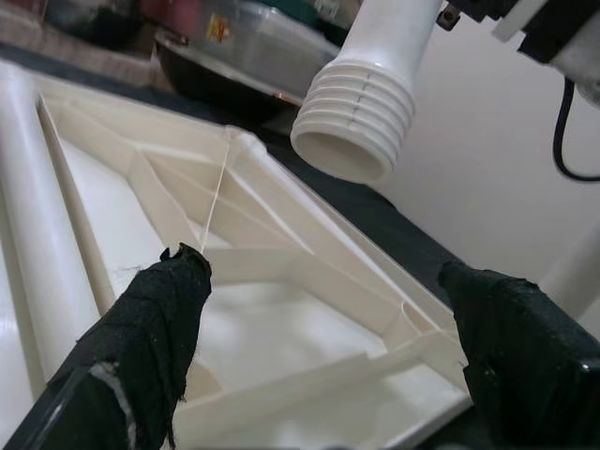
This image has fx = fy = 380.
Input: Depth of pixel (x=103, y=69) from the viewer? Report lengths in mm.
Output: 886 millimetres.
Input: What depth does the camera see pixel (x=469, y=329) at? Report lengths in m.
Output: 0.089 metres.
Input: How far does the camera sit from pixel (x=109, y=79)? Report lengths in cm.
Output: 64.1 centimetres.
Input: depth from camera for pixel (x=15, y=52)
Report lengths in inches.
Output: 21.2 inches.
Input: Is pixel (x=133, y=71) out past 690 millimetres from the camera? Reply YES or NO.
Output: YES.
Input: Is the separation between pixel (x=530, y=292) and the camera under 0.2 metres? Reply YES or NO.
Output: YES.
